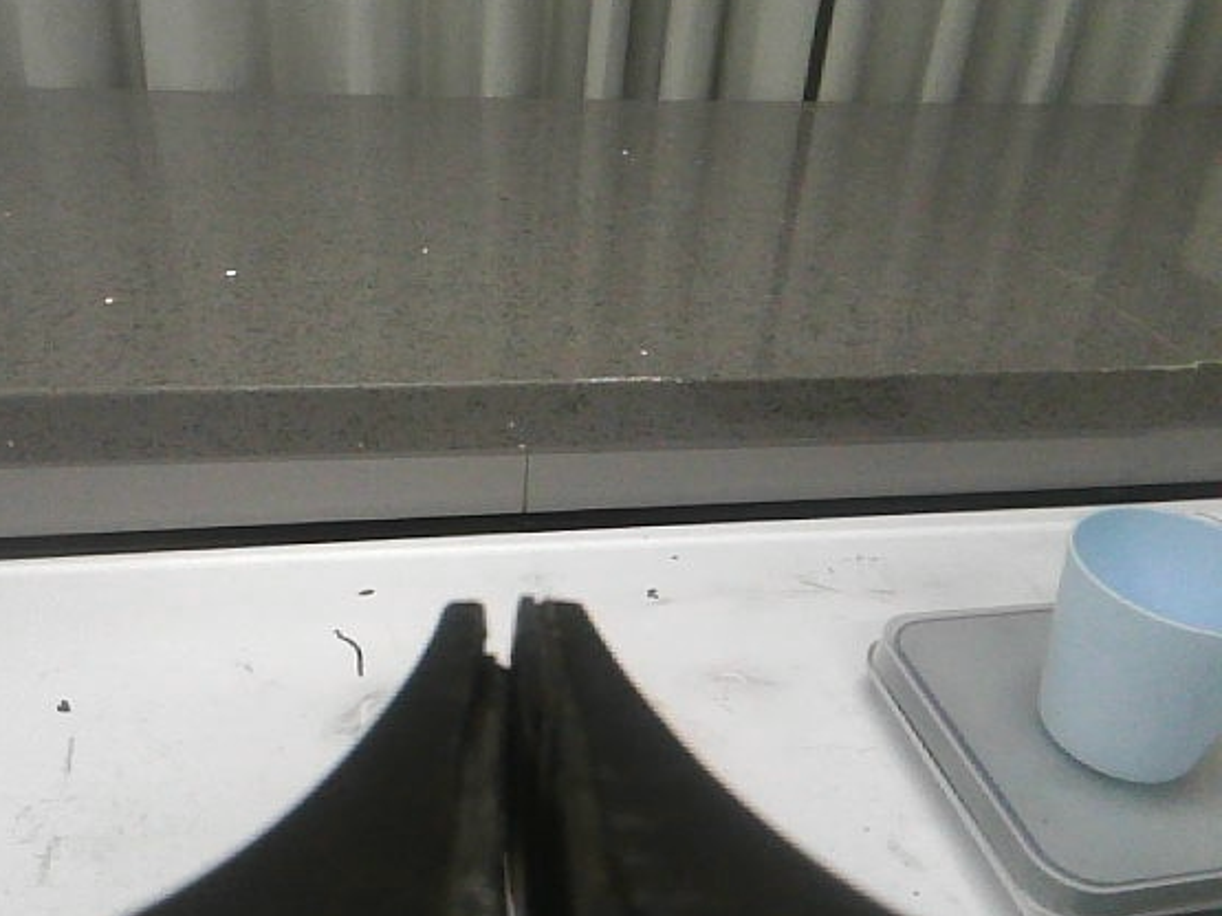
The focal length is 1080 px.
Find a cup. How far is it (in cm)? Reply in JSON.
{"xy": [1130, 679], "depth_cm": 37.8}
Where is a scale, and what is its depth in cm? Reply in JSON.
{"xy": [1106, 862], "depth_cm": 37.5}
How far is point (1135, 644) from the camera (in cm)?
37.0
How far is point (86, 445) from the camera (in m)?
0.535
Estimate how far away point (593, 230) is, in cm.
76.5
